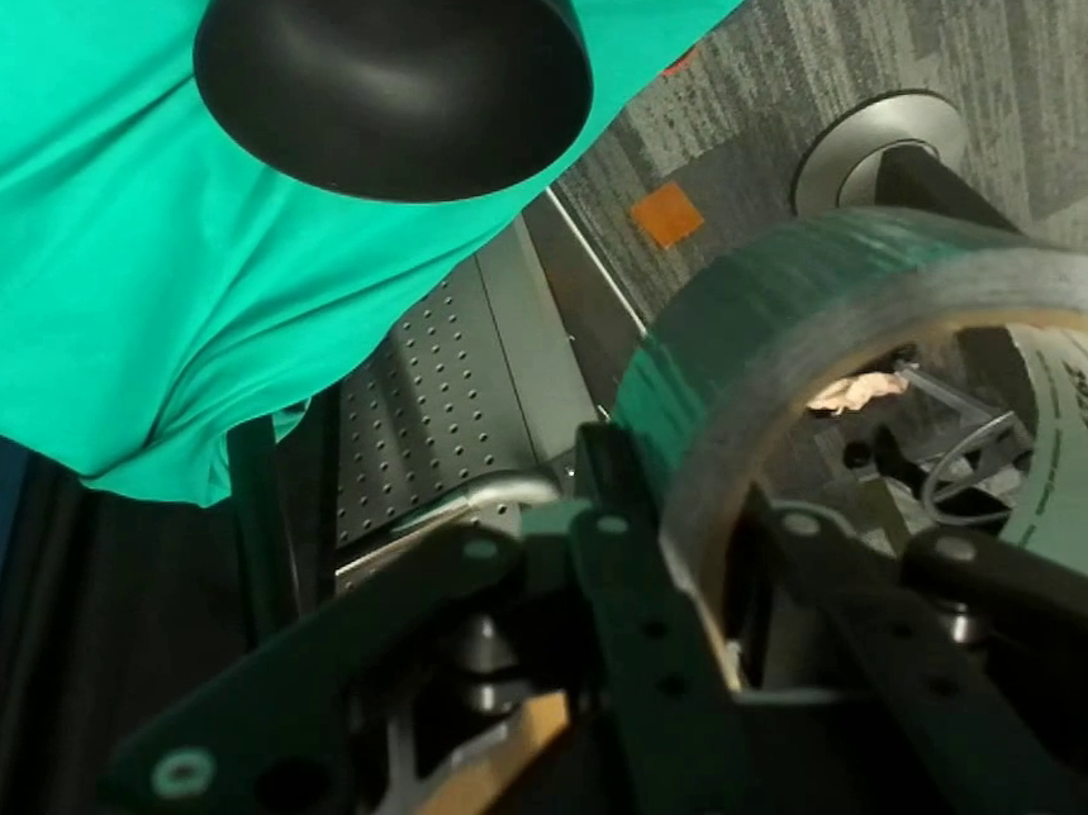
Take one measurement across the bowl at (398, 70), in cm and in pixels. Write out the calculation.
Real size ≈ 15.7 cm
Edge pixels: (194, 53), (587, 53)
Size in pixels = 587 - 194 = 393 px
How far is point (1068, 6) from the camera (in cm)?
165.1
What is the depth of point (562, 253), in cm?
167.0
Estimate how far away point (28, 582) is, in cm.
57.2
